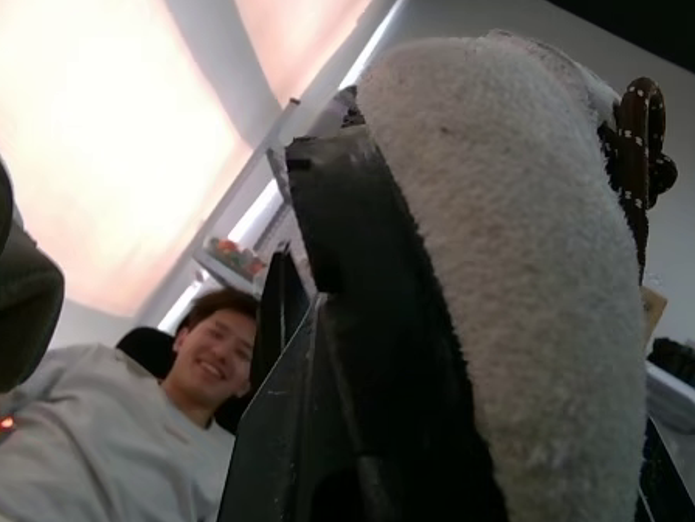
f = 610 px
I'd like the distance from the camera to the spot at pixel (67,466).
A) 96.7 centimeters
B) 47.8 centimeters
A
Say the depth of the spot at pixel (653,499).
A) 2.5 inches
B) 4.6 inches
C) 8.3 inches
A
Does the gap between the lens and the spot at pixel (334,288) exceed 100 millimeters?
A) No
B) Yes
A
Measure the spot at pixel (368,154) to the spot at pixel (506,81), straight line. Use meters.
0.017 meters
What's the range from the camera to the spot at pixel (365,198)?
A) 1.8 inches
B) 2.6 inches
B
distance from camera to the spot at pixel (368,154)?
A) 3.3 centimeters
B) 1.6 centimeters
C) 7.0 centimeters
C
